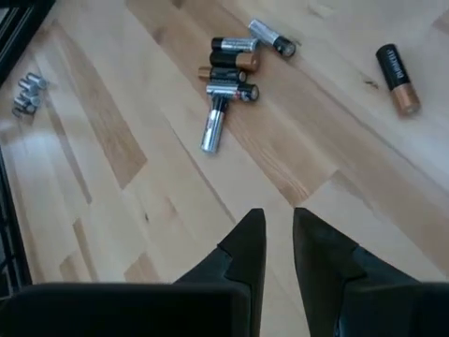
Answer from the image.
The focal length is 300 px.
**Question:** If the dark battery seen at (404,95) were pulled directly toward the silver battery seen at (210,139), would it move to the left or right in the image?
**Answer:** Left.

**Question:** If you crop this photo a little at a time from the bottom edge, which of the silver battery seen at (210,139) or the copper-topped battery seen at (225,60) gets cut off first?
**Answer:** The silver battery.

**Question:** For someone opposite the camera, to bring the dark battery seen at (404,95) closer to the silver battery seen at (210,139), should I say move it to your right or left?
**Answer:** Right.

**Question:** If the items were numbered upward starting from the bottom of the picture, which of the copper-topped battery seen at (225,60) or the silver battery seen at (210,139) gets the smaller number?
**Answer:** The silver battery.

